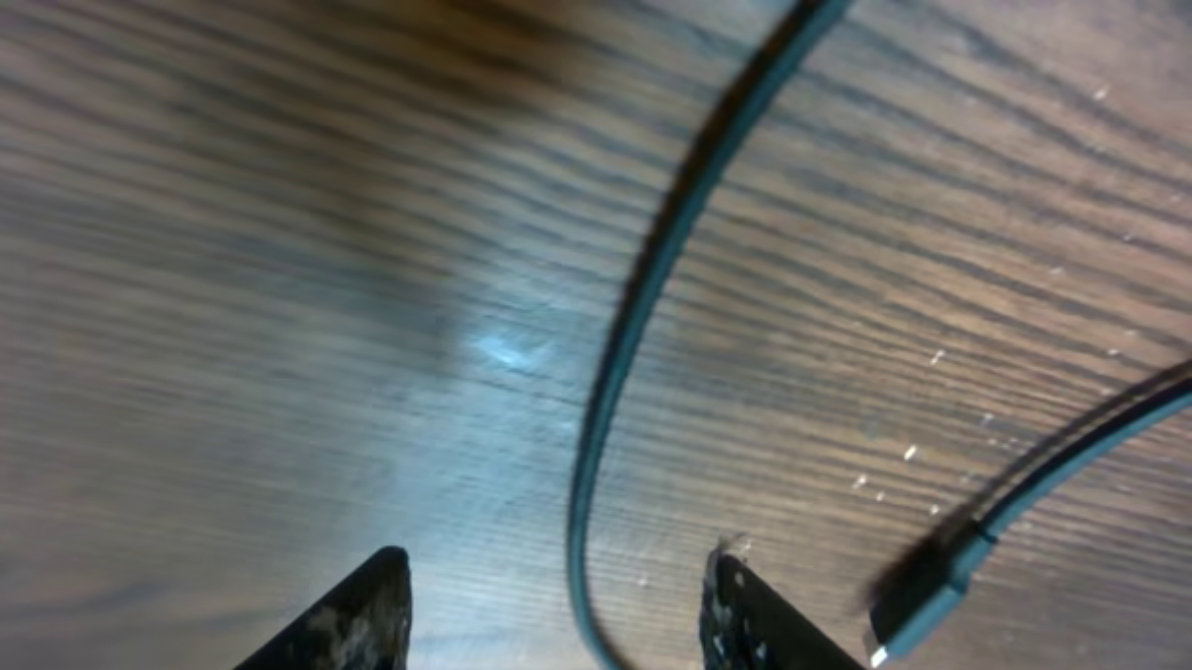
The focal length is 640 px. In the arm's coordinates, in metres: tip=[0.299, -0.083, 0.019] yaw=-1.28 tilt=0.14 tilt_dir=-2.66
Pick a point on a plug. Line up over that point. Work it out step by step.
Plug: pixel (923, 598)
Spot straight below the gripper: (554, 450)
Error right in the image ≈ 0.082 m
Error up in the image ≈ -0.040 m
Image right, in the arm's axes = (cos(yaw), sin(yaw)) = (cos(-1.28), sin(-1.28)) = (0.287, -0.958)
Image up, in the arm's axes = (-sin(yaw), cos(yaw)) = (0.958, 0.287)
Move = error right × image right + error up × image up = 0.082 × (0.287, -0.958) + (-0.040) × (0.958, 0.287) = (-0.015, -0.090) m
Target = tip + move = (0.299, -0.083) + (-0.015, -0.090) = (0.284, -0.173) m
Length of the move = √((-0.015)² + (-0.090)²) = 0.091 m
Lined up before the move (within 0.02 m)? 0.091 ≥ 0.02, so no
